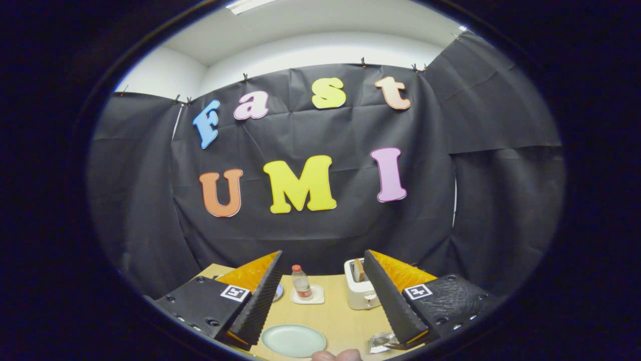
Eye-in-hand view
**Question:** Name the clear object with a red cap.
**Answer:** It is a plastic bottle.

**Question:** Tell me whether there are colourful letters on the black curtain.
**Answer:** Yes, there are.

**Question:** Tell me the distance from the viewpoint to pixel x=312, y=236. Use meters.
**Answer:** 0.796 meters.

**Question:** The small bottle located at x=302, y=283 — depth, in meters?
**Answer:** 0.456 meters.

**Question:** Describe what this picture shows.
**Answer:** A fisheye view shows two gripper fingers over a wooden table with a plate, a bottle and a white toaster, in front of a black curtain with colourful letters spelling Fast UMI.

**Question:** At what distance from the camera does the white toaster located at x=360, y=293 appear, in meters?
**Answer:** 0.363 meters.

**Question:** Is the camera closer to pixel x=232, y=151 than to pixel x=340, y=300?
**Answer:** No.

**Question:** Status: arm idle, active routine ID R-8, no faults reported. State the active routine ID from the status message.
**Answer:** R-8

